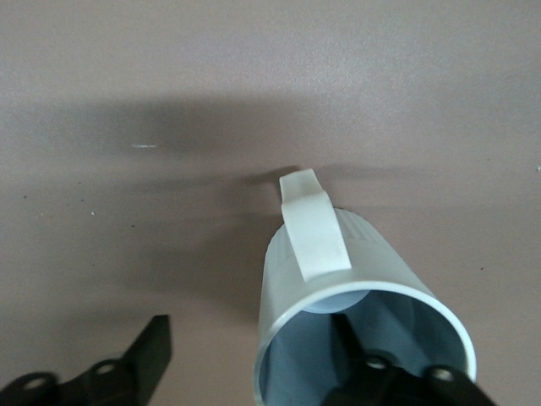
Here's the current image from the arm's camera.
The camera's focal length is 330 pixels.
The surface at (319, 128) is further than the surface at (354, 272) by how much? 7.4 centimeters
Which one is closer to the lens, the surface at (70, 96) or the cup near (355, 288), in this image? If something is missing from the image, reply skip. the cup near (355, 288)
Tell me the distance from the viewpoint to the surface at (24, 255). 22.5 centimeters
